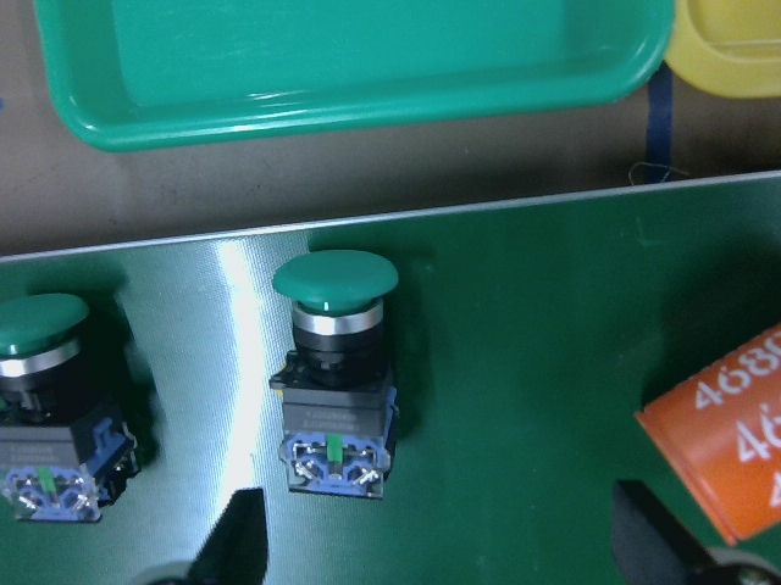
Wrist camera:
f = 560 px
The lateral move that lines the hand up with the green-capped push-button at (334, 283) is 1.2 in to the left.
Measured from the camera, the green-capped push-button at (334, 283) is 6.6 in away.
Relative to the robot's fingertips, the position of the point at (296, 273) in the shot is higher.
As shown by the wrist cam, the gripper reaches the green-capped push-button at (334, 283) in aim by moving up.
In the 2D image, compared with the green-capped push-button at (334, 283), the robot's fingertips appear lower.
